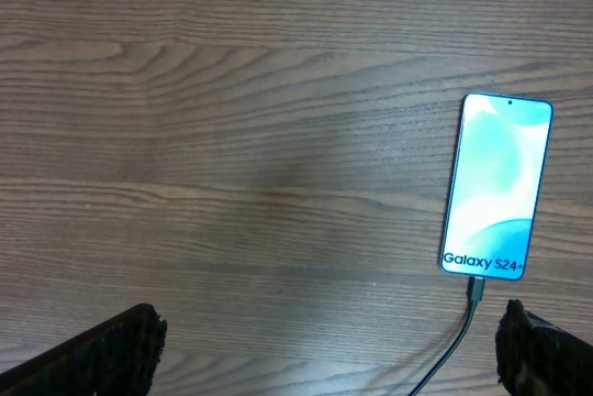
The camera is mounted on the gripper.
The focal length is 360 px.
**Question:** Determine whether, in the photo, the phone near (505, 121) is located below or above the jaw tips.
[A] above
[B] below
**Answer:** A

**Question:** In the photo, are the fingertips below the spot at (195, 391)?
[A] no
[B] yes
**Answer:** A

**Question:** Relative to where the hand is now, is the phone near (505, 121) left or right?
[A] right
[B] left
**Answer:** A

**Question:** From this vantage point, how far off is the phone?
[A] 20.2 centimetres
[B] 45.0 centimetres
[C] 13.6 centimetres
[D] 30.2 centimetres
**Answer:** D

